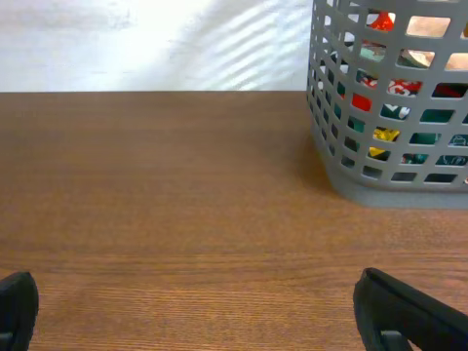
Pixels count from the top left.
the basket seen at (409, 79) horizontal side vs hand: right
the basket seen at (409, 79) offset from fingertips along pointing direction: 18.0 cm
